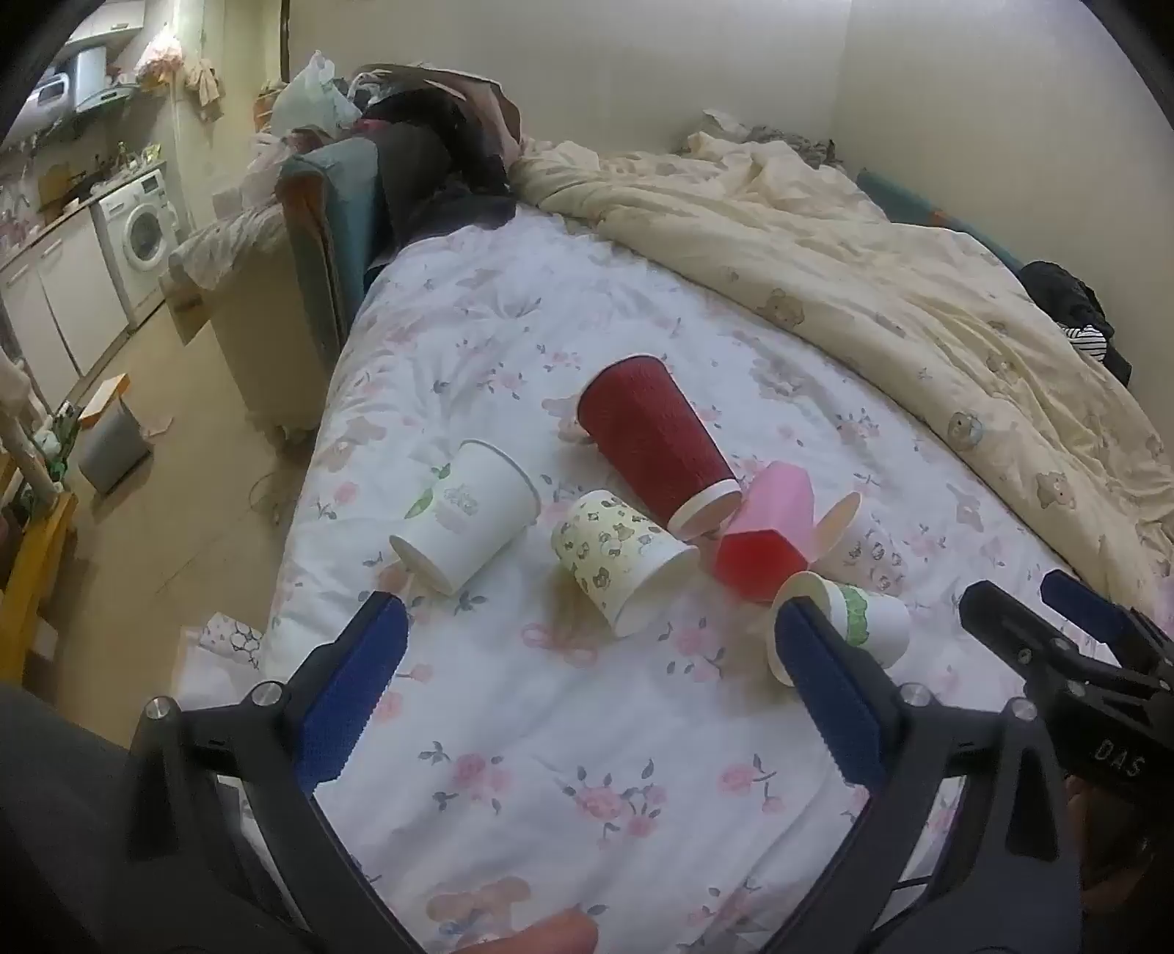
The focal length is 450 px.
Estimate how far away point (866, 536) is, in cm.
26.3
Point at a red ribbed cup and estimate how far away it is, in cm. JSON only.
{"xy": [633, 409], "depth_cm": 31.9}
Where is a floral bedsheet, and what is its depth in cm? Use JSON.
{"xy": [536, 766], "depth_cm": 20.1}
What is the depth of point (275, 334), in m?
0.666
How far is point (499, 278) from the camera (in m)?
0.554
